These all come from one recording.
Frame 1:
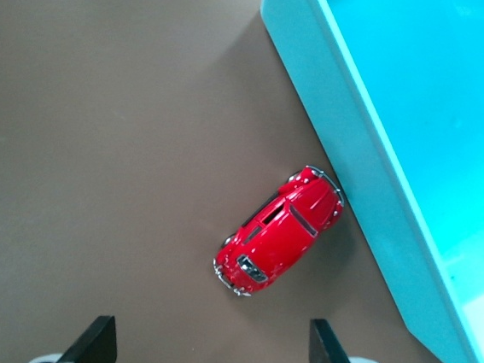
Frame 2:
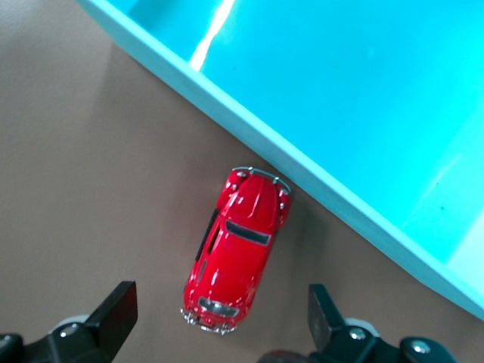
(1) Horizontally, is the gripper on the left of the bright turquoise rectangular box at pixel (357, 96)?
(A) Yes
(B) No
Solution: A
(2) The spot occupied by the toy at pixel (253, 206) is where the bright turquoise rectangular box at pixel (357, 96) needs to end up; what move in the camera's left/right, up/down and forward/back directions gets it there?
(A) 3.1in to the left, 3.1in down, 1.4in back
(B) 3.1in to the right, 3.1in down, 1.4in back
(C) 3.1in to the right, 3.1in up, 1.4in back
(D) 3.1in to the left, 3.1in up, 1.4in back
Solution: A
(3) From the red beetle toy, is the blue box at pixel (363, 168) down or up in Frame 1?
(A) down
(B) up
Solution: B
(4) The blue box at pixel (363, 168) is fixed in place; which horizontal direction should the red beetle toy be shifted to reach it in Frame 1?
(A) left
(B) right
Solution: B
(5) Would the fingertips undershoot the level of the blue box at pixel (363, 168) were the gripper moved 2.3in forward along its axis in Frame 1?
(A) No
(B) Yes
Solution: A
